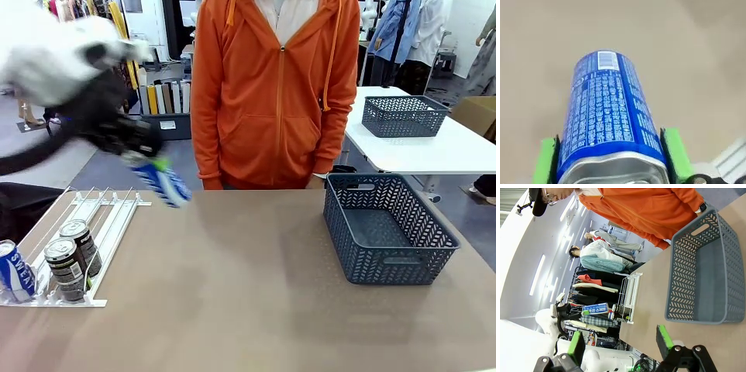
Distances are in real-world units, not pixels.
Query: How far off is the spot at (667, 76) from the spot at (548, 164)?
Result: 387 millimetres.
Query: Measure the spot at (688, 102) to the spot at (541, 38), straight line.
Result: 255 millimetres.
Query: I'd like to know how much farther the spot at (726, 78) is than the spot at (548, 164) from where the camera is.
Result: 388 millimetres.
